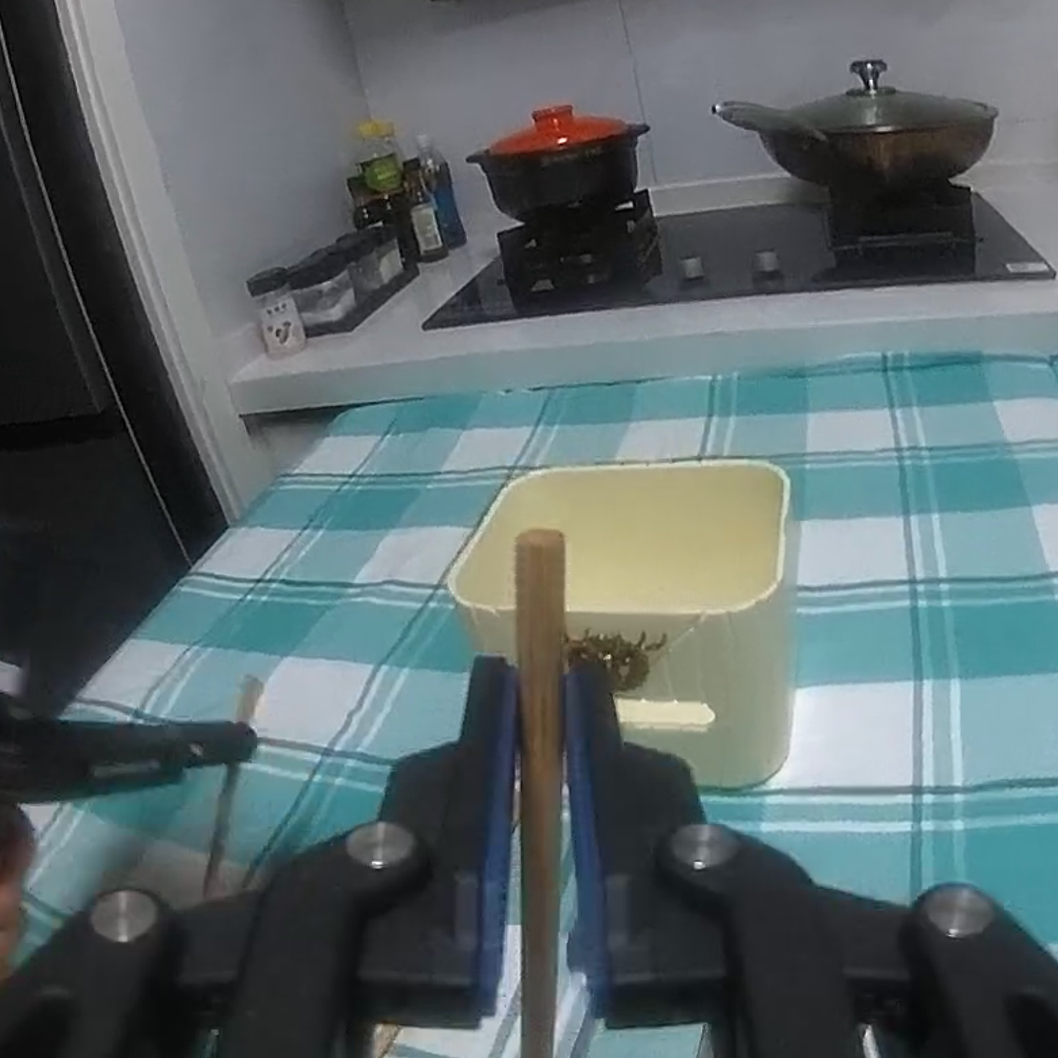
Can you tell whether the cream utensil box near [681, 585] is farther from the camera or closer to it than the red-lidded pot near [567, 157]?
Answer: closer
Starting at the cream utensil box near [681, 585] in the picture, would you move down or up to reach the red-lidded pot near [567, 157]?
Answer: up
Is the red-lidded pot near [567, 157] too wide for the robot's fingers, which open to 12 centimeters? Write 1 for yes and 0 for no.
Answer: 1
